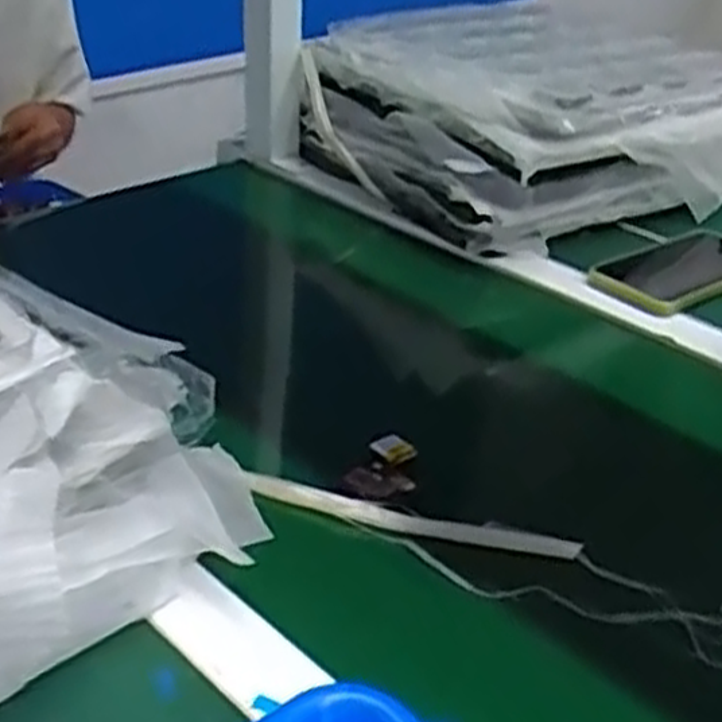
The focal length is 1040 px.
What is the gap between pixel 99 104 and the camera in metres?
1.594

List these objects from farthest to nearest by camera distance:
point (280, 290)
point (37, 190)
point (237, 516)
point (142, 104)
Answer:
point (142, 104) → point (37, 190) → point (280, 290) → point (237, 516)

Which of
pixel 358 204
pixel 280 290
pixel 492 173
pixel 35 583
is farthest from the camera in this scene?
pixel 280 290

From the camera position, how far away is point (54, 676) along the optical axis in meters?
0.449

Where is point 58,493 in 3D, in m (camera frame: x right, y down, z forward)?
(-0.128, 0.056, 0.437)

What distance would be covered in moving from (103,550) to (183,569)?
63mm

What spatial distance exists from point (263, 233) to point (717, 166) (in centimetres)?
42.9

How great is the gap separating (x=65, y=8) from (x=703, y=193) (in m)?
0.792

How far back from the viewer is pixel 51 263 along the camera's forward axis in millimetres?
1014

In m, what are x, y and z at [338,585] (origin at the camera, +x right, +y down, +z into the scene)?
(-0.012, 0.123, 0.571)

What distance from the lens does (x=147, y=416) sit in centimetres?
48.6

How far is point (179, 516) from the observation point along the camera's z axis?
47.7 cm

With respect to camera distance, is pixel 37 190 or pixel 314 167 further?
pixel 37 190

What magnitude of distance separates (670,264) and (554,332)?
143 mm

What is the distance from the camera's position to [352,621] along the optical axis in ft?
1.903

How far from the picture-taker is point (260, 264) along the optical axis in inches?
41.91

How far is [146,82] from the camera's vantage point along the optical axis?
1619mm

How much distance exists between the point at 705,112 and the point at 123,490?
0.630 meters

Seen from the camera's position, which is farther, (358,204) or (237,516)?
(358,204)

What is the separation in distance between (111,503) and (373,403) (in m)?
0.571

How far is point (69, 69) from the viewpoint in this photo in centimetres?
125.4

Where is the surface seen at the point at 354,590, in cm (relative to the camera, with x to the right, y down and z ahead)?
(-0.3, 12.7, 57.4)
